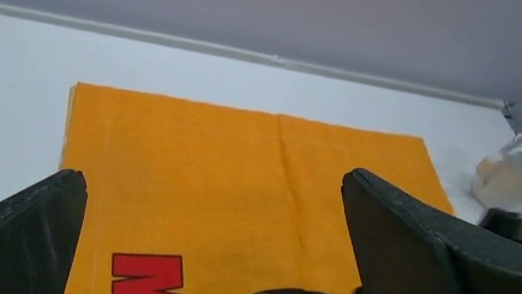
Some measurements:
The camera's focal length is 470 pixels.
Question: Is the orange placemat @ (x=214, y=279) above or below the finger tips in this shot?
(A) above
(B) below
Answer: B

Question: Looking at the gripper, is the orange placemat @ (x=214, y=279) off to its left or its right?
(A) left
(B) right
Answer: A

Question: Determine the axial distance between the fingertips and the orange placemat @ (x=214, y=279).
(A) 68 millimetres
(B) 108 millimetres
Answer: B

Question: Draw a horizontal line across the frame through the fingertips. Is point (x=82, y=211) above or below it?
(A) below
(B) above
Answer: A

